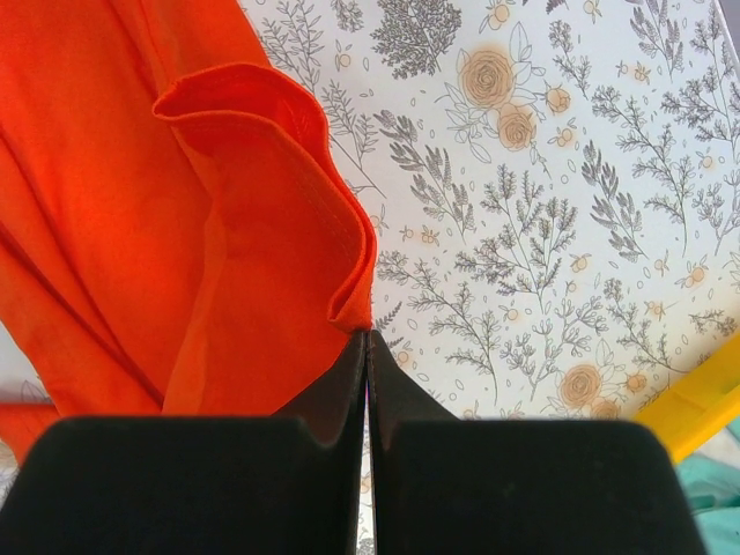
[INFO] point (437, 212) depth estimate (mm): 330
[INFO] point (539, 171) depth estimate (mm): 338
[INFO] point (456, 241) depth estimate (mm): 337
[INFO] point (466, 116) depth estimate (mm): 319
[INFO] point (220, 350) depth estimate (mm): 269
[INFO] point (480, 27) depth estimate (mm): 307
